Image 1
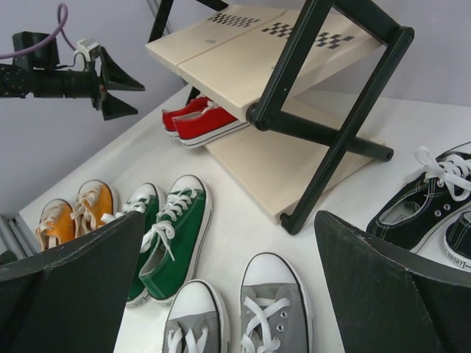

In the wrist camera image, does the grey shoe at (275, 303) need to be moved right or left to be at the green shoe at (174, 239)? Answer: Left
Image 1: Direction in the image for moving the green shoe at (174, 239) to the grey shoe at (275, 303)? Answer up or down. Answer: Down
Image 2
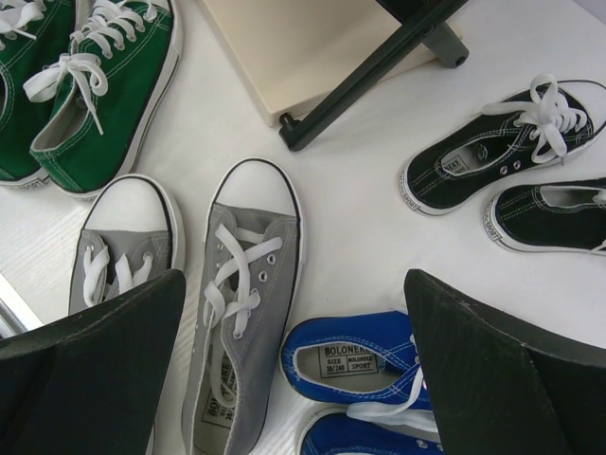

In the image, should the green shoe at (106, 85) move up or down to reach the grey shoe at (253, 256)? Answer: Down
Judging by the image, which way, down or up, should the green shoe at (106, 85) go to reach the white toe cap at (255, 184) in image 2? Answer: Down
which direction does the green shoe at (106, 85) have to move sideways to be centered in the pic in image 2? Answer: Right
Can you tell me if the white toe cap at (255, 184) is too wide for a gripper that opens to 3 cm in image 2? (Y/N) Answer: Y
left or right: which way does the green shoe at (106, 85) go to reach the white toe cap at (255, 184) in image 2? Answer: Right
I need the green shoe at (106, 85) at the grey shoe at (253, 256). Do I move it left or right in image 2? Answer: Right
